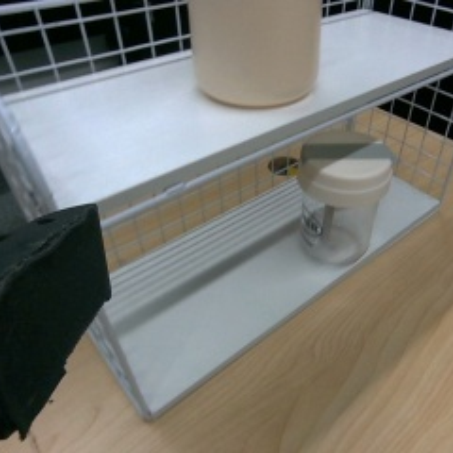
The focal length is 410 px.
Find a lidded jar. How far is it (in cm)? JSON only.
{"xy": [344, 199], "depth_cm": 33.9}
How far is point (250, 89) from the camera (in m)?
0.246
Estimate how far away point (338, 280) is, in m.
0.408
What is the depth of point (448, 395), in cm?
32.9
